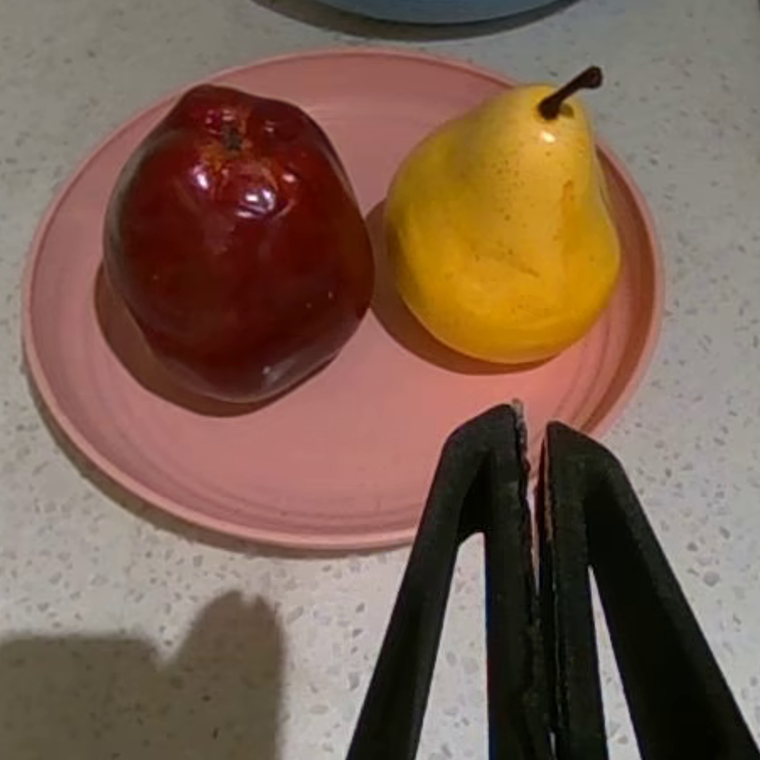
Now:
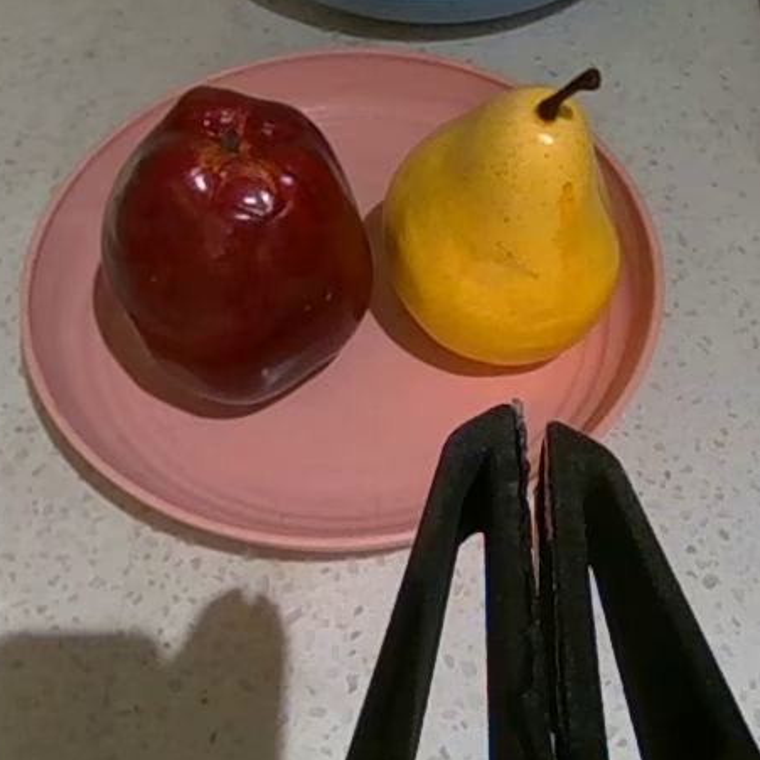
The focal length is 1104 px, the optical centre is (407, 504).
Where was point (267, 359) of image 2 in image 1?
[268, 357]
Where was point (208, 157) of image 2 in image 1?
[209, 155]
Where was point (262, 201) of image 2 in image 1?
[263, 198]
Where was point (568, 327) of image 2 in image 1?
[569, 325]
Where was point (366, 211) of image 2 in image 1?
[367, 209]
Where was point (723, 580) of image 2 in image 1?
[724, 577]
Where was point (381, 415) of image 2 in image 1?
[382, 413]
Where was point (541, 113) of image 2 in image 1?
[543, 112]
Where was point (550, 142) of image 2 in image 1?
[551, 140]
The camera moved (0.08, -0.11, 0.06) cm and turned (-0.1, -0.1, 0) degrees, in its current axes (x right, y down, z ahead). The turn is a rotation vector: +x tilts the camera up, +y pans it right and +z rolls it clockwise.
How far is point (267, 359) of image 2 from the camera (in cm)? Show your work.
In image 1: (268, 357)
Lens distortion: small
Corrected for the turn = (268, 357) rotated by (0.1, 0.1, 0) degrees = (270, 355)
Disparity in y = 355 - 359 = -4 px, too small to triangulate
Estimated depth: about 28.9 cm
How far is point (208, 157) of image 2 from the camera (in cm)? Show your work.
In image 1: (209, 155)
Lens distortion: small
Corrected for the turn = (209, 155) rotated by (0.1, 0.1, 0) degrees = (211, 153)
Disparity in y = 153 - 157 = -4 px, too small to triangulate
Estimated depth: about 26.6 cm
